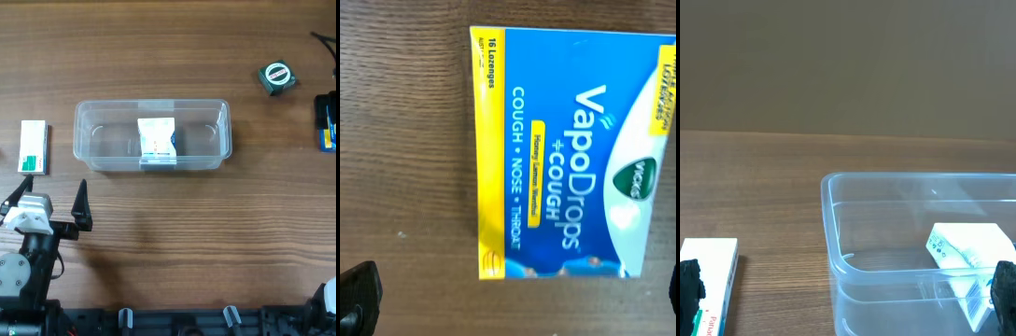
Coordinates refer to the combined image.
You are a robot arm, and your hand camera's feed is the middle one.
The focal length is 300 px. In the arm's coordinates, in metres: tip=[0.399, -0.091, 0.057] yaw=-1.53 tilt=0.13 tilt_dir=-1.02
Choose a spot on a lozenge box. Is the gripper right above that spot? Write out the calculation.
Lozenge box: pixel (569, 154)
Spot straight below the gripper: (522, 213)
Gap right in the image ≈ 0.018 m
Gap up in the image ≈ 0.027 m
Image right, in the arm's axes = (cos(yaw), sin(yaw)) = (cos(-1.53), sin(-1.53)) = (0.041, -0.999)
Image up, in the arm's axes = (-sin(yaw), cos(yaw)) = (0.999, 0.041)
Move = gap right × image right + gap up × image up = 0.018 × (0.041, -0.999) + 0.027 × (0.999, 0.041) = (0.028, -0.017) m
New position = tip + move = (0.399, -0.091) + (0.028, -0.017) = (0.427, -0.108) m
Length of the move = √(0.028² + (-0.017)²) = 0.033 m
Lined up (within 0.02 m)? 0.033 ≥ 0.02, so no
